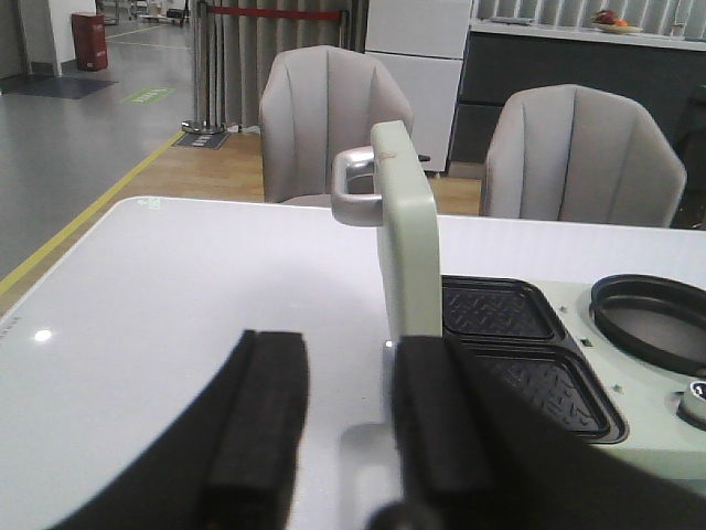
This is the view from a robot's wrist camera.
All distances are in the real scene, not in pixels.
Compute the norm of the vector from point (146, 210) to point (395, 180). Approximately 0.623 m.
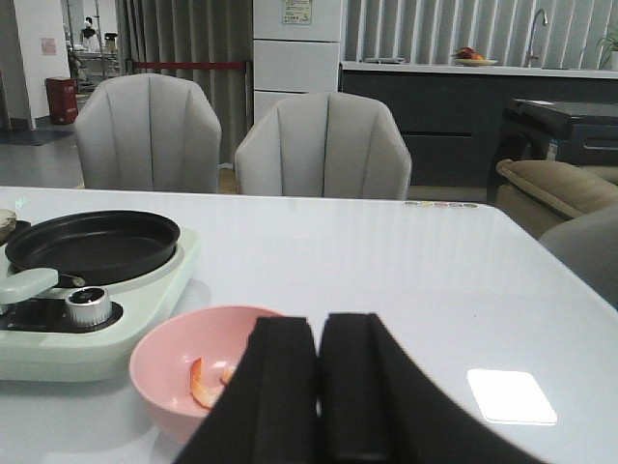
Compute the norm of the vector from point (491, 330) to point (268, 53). Approximately 3.022 m.
